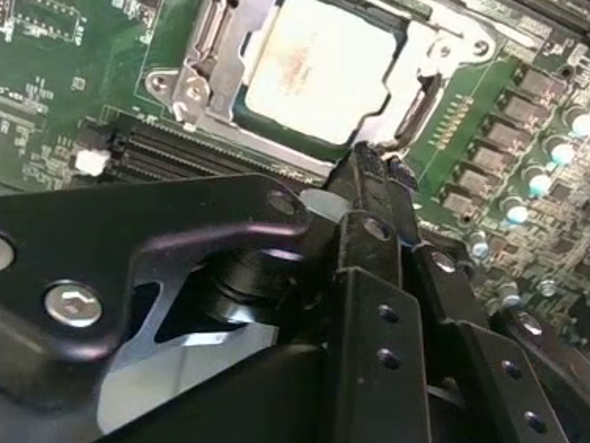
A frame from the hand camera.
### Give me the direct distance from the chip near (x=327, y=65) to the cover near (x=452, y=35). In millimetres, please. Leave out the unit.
42

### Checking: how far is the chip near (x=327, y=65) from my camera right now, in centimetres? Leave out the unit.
20.1

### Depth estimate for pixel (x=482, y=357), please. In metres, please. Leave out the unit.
0.091

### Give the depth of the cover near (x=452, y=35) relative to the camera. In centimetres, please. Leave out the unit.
19.8

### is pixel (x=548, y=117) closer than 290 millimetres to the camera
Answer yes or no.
Yes.

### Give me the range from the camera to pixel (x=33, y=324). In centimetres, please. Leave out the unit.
6.6

